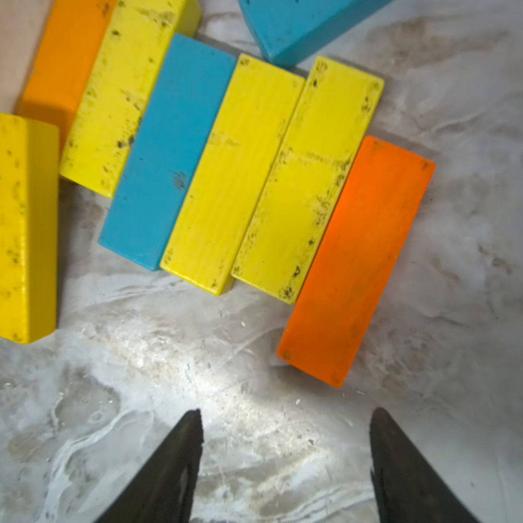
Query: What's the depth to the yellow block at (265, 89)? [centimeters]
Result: About 12.0 cm.
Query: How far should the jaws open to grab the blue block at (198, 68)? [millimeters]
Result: About 29 mm.
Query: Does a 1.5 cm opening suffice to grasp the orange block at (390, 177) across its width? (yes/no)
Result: No.
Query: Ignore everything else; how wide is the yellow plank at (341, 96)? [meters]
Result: About 0.029 m.
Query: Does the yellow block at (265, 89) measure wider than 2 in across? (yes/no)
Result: No.
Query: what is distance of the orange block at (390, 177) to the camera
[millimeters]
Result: About 114 mm.
